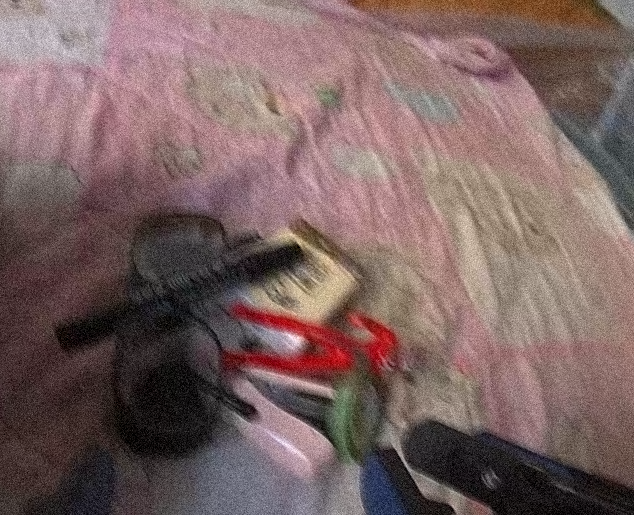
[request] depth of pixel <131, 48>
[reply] 39.7 centimeters.
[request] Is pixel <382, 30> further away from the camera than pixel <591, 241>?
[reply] Yes.
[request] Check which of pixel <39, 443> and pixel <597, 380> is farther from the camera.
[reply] Pixel <597, 380>.
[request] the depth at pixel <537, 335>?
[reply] 37.2 centimeters.
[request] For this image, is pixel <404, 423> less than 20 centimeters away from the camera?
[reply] No.
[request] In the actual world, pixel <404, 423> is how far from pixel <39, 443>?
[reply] 19.7 centimeters.
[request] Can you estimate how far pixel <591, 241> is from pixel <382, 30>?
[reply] 40.2 centimeters.
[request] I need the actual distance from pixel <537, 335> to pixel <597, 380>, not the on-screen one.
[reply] 8.4 centimeters.
